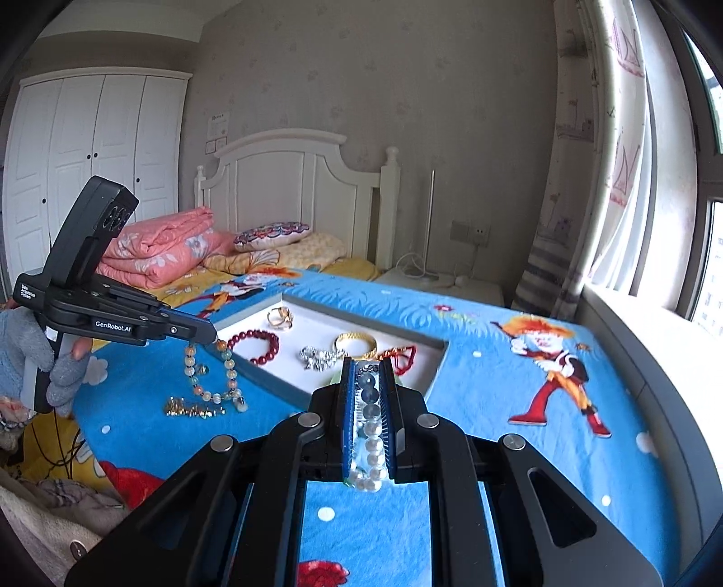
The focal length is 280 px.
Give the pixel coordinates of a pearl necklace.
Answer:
(371,444)

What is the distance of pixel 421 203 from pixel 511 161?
18.43 inches

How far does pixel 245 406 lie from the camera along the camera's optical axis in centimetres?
26.3

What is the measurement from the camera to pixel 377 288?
0.608 meters

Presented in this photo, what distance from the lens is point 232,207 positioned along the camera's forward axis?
5.448 ft

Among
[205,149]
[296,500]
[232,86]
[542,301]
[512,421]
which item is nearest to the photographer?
[296,500]

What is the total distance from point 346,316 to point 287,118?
58.49 inches

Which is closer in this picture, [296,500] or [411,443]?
[296,500]

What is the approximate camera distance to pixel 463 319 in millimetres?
489

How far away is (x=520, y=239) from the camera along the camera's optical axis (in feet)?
3.550

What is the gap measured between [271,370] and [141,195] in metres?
2.350

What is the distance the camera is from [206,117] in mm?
1581

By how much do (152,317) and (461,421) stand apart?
11.80 inches

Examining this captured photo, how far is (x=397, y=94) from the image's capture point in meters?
1.074

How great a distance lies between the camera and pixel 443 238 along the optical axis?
1.225 meters

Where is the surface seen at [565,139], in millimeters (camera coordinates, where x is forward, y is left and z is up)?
(648, -694, 546)

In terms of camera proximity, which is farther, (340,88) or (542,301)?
(340,88)

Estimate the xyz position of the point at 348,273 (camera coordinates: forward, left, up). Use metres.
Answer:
(1.189, 0.066, 0.107)
